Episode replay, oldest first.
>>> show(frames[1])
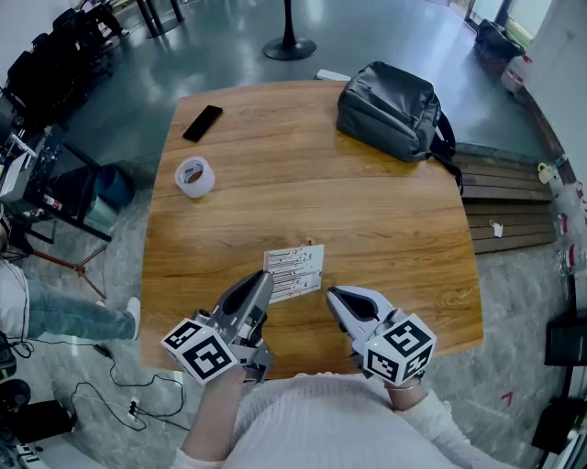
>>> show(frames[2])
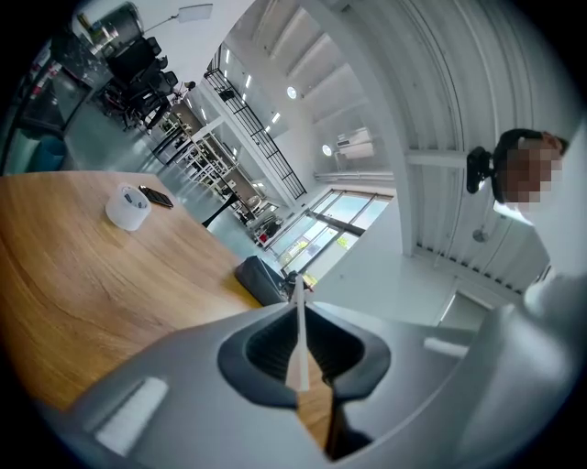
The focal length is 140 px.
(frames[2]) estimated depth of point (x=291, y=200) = 6.41 m
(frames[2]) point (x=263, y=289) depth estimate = 0.59 m
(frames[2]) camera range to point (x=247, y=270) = 0.60 m
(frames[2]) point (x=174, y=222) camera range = 0.44 m
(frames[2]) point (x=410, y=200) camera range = 1.53 m
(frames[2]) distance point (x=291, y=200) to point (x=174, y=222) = 6.18 m
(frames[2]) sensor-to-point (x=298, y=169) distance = 6.06 m
